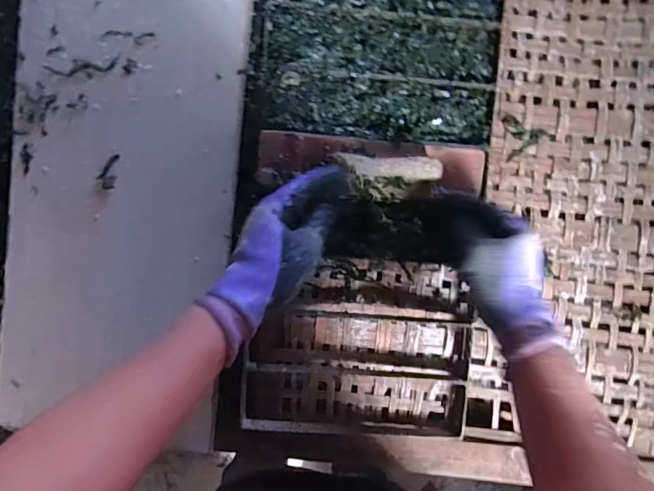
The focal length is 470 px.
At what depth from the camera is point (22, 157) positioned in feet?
1.583

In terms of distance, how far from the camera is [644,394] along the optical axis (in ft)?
1.619

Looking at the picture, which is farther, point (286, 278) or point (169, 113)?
point (169, 113)

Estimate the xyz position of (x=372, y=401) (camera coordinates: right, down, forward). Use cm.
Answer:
(4.8, 16.7, 50.7)

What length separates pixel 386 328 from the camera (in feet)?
1.664

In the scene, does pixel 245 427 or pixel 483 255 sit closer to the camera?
pixel 483 255

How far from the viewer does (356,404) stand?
0.506m

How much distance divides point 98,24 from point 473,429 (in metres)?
0.562

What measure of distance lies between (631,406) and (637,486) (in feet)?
0.759

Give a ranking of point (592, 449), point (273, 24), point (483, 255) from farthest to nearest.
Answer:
1. point (273, 24)
2. point (483, 255)
3. point (592, 449)

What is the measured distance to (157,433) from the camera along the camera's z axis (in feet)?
1.031

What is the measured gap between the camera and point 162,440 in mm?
318

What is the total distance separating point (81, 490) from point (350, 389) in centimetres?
28.6

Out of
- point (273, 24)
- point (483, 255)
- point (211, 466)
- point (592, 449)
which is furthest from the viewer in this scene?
point (211, 466)

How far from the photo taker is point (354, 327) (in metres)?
0.505

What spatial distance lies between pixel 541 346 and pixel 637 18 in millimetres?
373

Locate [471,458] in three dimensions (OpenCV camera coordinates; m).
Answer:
(0.152, 0.225, 0.499)

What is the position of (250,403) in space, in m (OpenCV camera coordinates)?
(-0.085, 0.174, 0.522)

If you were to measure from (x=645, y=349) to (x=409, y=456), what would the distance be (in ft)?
0.884

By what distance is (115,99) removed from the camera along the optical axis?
46.9 cm

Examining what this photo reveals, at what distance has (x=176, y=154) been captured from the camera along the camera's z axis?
0.461 m

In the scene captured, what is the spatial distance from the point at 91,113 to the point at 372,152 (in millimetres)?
284

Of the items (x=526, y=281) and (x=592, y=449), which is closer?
(x=592, y=449)
